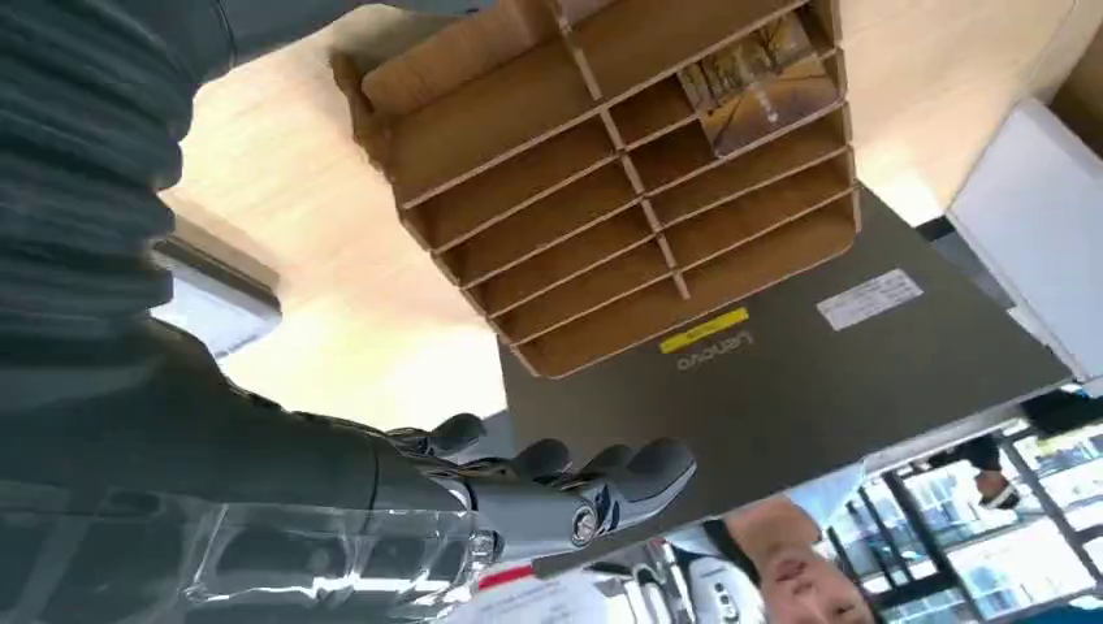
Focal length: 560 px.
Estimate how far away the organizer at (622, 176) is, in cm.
25.2
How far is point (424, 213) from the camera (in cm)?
27.6
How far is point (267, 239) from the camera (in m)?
0.35
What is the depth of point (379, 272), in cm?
41.9
